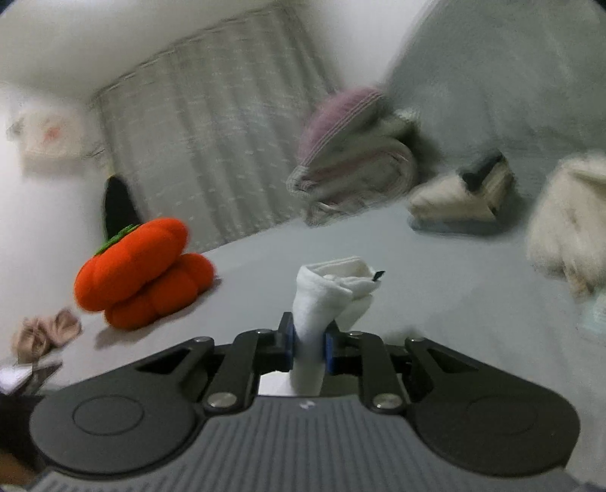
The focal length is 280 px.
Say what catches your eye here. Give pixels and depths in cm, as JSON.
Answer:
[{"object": "white garment", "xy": [325, 291], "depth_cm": 12.2}, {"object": "grey bed", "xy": [435, 295], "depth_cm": 30.4}]

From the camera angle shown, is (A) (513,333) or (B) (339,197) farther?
(B) (339,197)

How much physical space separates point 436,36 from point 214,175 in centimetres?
211.8

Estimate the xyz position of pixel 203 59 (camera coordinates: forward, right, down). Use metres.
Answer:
(2.076, -0.982, -1.833)

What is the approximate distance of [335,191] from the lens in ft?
3.278

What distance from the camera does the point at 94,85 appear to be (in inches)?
69.98

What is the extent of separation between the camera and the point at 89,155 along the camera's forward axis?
1933 mm

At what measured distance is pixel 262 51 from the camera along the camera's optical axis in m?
2.148

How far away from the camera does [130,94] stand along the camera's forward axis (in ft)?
6.629

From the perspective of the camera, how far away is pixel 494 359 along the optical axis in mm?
178

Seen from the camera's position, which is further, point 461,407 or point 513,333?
point 513,333

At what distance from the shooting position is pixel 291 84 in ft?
7.519

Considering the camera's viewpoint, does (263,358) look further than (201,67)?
No

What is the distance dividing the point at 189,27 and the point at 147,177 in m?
1.535

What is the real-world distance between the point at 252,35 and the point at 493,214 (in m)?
2.806

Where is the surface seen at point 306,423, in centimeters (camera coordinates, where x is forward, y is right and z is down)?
(5.0, 0.0, 3.5)

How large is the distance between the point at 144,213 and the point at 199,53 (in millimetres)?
1635

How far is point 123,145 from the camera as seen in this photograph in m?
2.136
